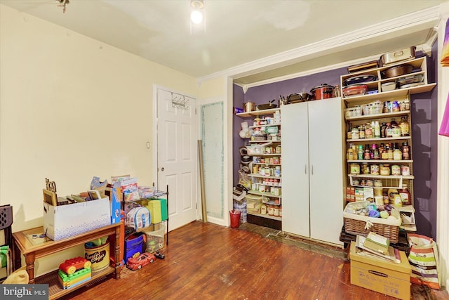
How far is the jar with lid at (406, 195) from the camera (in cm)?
253.1
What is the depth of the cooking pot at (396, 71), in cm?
252.0
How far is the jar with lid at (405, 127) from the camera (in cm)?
254.3
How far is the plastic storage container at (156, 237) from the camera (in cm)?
269.1
